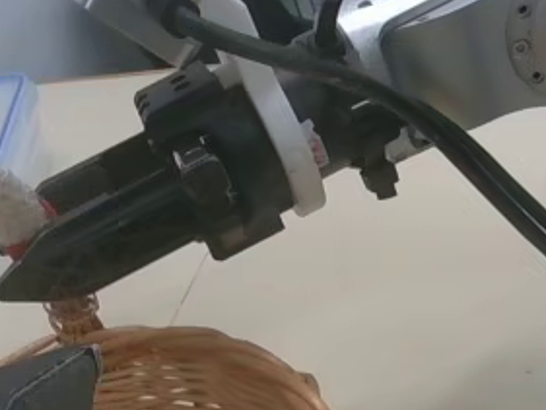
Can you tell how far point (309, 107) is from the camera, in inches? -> 9.9 inches
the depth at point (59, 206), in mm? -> 259 millimetres
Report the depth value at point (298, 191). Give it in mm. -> 245 millimetres
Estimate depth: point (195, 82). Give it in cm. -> 24.4 centimetres
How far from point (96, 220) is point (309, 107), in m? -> 0.077 metres
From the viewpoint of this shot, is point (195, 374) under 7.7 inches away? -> nope
